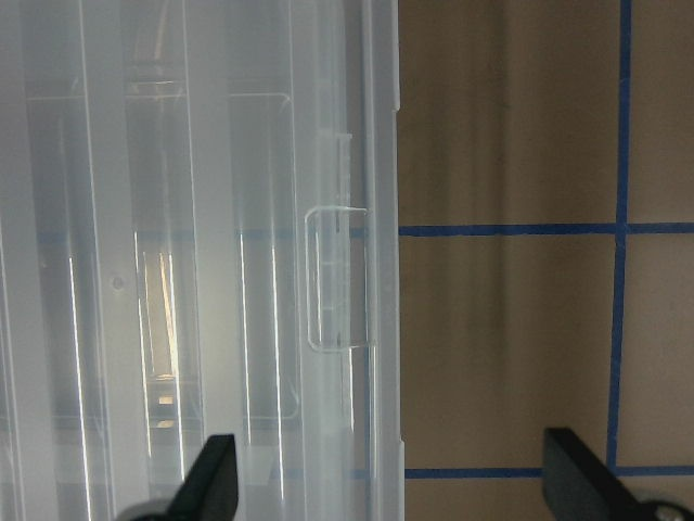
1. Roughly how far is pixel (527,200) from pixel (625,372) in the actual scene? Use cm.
Somewhere around 19.4 cm.
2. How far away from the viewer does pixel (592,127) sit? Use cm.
I'd estimate 46.5 cm.
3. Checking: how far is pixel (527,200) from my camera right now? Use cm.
It's roughly 47.3 cm from the lens.
